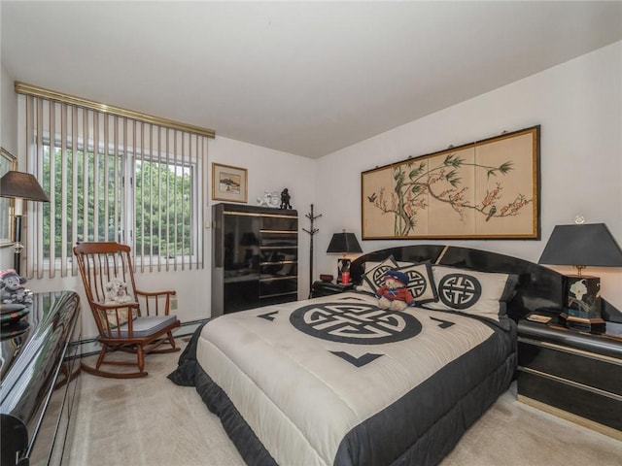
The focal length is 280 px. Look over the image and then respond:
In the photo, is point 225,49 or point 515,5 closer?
point 515,5

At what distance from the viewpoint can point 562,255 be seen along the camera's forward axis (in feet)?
6.17

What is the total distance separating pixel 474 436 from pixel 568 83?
272cm

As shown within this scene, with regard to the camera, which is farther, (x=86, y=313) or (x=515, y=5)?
(x=86, y=313)

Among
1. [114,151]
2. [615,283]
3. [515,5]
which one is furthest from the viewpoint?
[114,151]

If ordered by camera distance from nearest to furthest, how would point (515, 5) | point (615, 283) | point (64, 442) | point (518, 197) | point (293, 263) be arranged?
point (64, 442)
point (515, 5)
point (615, 283)
point (518, 197)
point (293, 263)

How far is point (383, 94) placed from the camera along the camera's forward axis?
106 inches

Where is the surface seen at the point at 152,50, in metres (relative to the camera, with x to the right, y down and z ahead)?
(-1.19, -1.36, 2.06)

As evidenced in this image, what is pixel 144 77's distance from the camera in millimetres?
2404

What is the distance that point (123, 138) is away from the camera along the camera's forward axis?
10.1 ft

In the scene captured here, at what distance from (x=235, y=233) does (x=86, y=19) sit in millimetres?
2314

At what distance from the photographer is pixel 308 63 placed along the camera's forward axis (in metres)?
2.21

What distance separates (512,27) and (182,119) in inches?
128

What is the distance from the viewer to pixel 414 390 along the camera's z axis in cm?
131

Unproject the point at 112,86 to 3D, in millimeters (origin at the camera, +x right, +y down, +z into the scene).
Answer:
(-1847, -1359, 2559)

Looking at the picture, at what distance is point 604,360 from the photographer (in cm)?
167

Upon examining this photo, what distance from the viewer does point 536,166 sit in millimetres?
2365

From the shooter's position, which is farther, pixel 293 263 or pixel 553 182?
pixel 293 263

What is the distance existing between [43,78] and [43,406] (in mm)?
2912

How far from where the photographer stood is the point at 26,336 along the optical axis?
112cm

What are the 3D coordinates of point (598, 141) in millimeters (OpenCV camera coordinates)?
(2175, -696, 2086)

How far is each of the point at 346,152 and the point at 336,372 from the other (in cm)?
352

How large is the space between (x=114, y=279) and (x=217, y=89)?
2.17m
